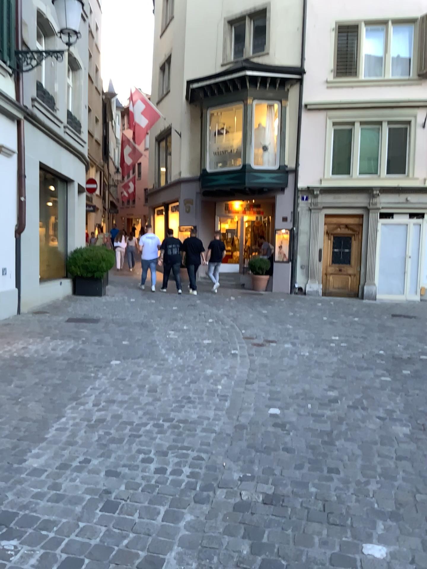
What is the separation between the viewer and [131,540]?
6.66 feet

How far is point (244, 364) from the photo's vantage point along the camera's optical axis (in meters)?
4.98

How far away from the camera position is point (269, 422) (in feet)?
11.1

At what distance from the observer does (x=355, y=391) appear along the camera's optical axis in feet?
13.4

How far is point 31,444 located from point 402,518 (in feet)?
6.89

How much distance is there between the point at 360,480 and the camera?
8.42 feet

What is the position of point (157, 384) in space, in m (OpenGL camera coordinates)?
(-0.48, -0.93, -4.18)

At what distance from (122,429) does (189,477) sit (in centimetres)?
77

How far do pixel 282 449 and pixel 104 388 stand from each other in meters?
1.69

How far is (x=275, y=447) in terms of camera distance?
2975 mm

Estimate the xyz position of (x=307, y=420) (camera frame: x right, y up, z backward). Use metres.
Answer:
(0.68, -1.02, -3.43)

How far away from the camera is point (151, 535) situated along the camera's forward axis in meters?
2.07

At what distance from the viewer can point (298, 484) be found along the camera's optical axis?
251cm

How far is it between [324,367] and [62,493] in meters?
3.17

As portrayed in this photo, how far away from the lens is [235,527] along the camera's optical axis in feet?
7.05

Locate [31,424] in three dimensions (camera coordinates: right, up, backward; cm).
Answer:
(-121, -98, -318)
